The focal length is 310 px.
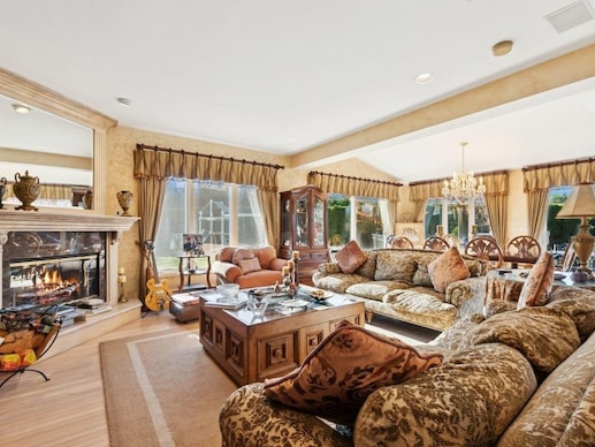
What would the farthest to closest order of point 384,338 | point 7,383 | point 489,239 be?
point 489,239 → point 7,383 → point 384,338

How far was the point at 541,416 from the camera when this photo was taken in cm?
74

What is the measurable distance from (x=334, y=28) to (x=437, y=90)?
5.24ft

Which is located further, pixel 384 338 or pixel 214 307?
pixel 214 307

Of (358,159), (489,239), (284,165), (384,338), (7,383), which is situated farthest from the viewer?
(358,159)

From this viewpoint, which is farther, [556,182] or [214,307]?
[556,182]

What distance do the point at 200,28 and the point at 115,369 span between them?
2786mm

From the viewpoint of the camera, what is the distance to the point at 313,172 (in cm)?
647

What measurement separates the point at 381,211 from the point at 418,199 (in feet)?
3.29

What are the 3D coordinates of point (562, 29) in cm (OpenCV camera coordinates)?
(194, -142, 223)

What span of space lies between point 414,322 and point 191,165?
12.8 feet

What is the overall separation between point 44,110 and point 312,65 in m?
2.92

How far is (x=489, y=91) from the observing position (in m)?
3.07

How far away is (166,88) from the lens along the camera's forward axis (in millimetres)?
3240

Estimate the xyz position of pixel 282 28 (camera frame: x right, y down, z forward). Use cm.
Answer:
(-10, -142, 224)

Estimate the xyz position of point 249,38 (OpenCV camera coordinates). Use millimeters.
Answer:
(-366, -1414, 2372)

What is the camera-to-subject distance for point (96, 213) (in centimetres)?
399

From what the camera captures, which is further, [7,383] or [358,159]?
[358,159]

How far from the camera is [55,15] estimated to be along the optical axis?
83.1 inches

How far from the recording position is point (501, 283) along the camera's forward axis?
2.69 m

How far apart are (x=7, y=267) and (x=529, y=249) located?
6500 millimetres

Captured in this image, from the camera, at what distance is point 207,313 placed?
9.56ft

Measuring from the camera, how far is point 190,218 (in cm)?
516
